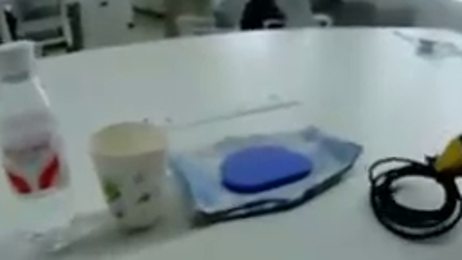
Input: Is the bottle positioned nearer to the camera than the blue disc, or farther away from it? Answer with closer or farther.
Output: closer
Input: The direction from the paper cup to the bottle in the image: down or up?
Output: up
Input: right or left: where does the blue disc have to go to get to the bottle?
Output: left
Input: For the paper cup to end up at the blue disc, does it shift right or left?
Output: right
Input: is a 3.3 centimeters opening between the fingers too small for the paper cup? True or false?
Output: true
